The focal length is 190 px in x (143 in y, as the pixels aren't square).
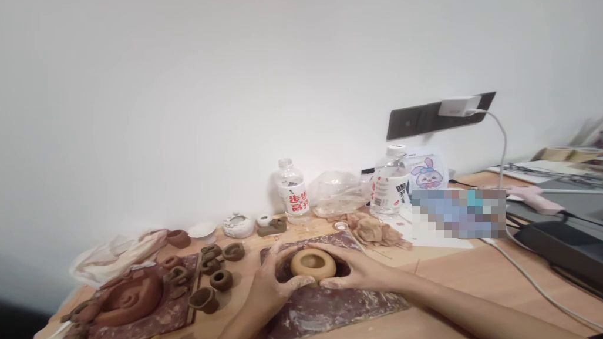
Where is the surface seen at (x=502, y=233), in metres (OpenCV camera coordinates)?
(0.375, 0.164, 0.376)

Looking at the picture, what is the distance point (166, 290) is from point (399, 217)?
53.2 centimetres

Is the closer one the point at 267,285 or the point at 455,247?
the point at 267,285

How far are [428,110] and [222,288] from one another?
0.65m

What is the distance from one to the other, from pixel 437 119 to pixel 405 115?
9.5 centimetres

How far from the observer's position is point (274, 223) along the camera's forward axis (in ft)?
1.36

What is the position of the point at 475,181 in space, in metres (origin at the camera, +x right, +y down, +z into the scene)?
(0.481, 0.051, 0.574)

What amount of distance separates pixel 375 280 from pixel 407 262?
123 mm

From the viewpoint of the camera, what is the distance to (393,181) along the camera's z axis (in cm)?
38.5

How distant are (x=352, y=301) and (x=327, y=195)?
307 mm

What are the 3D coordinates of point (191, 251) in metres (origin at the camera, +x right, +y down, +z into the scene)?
(-0.261, 0.258, 0.389)

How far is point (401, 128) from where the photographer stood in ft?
1.60

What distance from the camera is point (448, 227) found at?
1.456ft

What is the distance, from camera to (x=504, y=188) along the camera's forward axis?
1.628 feet

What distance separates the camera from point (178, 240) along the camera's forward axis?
15.36 inches

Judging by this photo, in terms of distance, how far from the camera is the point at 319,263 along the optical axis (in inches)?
12.20

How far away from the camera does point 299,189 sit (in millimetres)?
401

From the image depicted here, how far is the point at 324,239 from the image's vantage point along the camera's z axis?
0.38 metres

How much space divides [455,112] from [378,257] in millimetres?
427
